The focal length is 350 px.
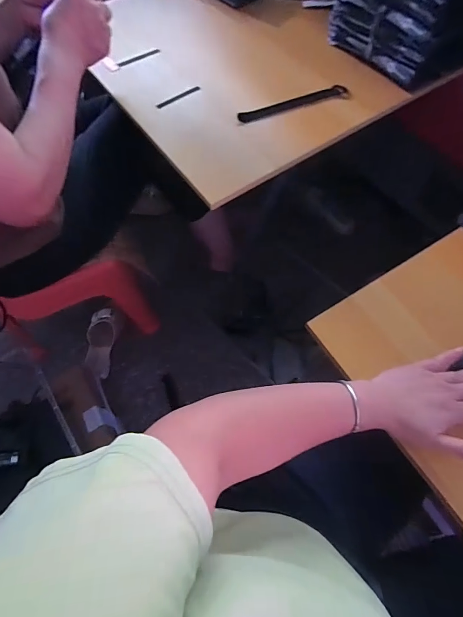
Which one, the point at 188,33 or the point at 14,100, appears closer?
the point at 14,100

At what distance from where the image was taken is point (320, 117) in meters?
0.60

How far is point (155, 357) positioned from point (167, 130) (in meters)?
0.57

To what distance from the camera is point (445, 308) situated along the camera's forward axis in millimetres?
473

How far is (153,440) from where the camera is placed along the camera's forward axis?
0.19 metres

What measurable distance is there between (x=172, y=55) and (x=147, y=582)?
83.2 centimetres

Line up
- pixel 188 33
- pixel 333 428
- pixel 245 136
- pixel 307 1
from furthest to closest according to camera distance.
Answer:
pixel 307 1 > pixel 188 33 > pixel 245 136 > pixel 333 428

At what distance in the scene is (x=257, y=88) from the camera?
62.4cm

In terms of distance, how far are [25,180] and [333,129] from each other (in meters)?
0.48

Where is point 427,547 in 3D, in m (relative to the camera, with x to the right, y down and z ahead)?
(0.255, 0.312, 0.453)

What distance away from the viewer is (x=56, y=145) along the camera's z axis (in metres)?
0.47

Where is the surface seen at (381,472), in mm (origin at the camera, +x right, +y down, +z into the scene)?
(219, 239, 509)

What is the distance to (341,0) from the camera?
2.188 ft

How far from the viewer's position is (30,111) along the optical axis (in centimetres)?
47.3

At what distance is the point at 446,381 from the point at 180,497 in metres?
0.34

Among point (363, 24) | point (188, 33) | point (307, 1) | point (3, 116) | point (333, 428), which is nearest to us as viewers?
point (333, 428)

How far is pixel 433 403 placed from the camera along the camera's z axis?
37.4 centimetres

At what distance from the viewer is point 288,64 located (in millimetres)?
669

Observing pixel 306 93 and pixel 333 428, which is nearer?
pixel 333 428

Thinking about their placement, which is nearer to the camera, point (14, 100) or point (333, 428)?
point (333, 428)

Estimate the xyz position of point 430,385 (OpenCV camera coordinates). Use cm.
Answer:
(21.8, 8.4, 38.3)

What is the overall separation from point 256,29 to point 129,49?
0.887ft

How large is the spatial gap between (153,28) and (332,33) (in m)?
0.37
